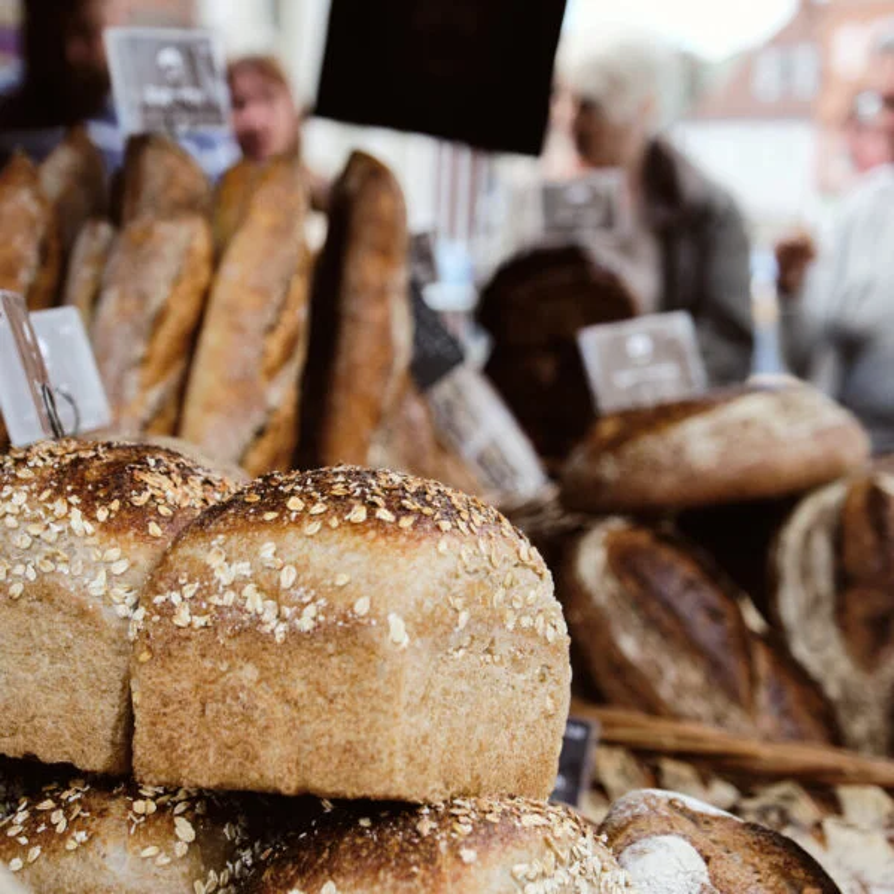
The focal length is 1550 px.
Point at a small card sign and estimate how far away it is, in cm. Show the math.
Location: (167, 81)
Edge pixels: (106, 46), (228, 111)
Size in the image = sqrt((228 - 106)^2 + (111 - 46)^2) = 138 px
True size ≈ 14.2 cm
Depth = focal length * true size / size in the image = 1550 * 14.2 / 138 = 159.5 cm
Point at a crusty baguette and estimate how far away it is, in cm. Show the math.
Location: (255, 333)
Edge pixels: (234, 464), (282, 160)
Size in the image = sqrt((282 - 234)^2 + (464 - 160)^2) = 308 px
True size ≈ 29.2 cm
Depth = focal length * true size / size in the image = 1550 * 29.2 / 308 = 146.9 cm
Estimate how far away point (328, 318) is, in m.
1.580
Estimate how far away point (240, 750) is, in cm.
103.1
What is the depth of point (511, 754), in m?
1.070
